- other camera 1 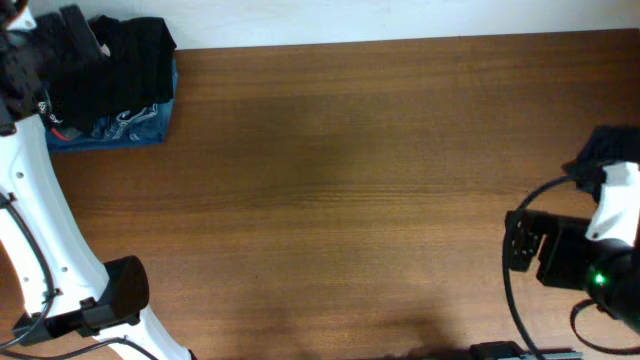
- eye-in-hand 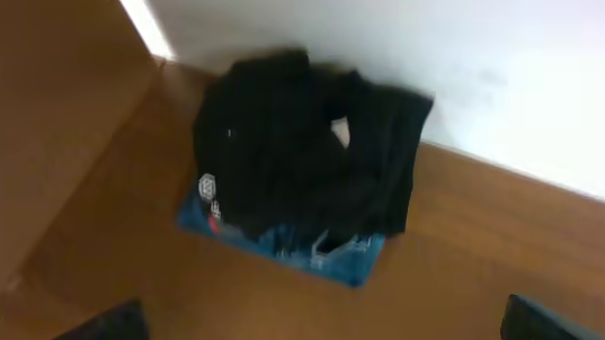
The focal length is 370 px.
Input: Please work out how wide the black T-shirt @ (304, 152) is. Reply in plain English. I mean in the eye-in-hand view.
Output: The real width of the black T-shirt @ (304, 152) is roughly 280 millimetres.
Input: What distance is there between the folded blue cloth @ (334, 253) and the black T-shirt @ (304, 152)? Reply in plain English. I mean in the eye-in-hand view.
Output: Taking depth into account, the folded blue cloth @ (334, 253) and the black T-shirt @ (304, 152) are 138 millimetres apart.
